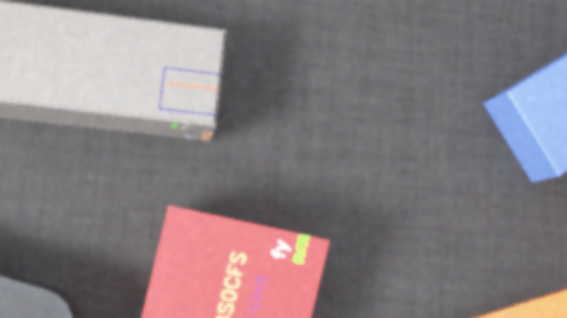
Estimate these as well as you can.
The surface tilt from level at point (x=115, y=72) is 0°.
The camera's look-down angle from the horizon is 79°.
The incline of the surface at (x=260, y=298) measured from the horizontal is 15°.
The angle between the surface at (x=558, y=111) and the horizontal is 0°.
